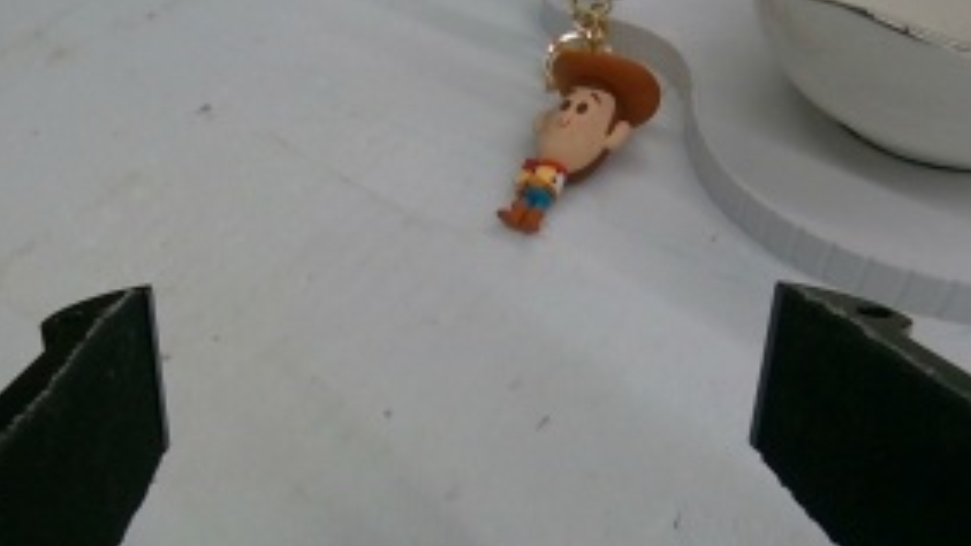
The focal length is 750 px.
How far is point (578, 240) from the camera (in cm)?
24.9
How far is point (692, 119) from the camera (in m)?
0.263
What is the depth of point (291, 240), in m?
0.275
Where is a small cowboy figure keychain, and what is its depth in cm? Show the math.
Position in the image: (606, 84)
Edge pixels: (546, 56), (651, 78)
Size in the image = √((651 − 546)² + (78 − 56)²) = 107 px
Actual size ≈ 3.9 cm
Distance = focal length × actual size / size in the image = 750 × 3.9 / 107 = 27.3 cm
